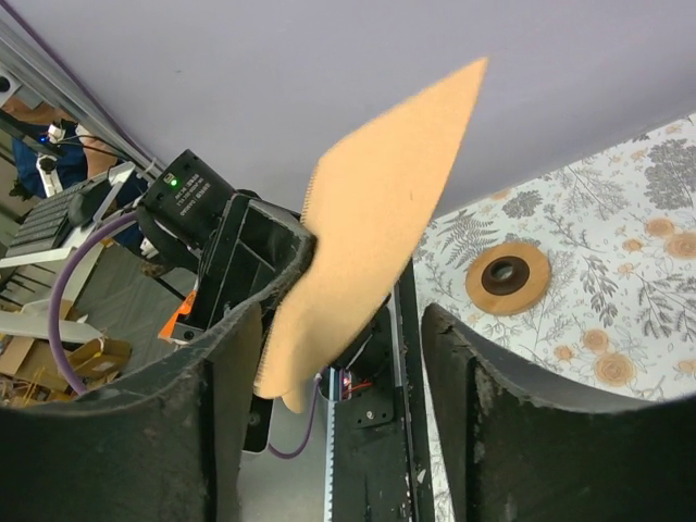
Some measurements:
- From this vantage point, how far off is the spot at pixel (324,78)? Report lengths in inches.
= 25.7
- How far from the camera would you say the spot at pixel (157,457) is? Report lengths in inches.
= 2.5
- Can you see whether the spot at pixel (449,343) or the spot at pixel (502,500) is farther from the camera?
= spot at pixel (449,343)
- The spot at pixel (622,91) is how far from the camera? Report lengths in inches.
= 26.0
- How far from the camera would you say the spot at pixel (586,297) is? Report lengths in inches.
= 21.4
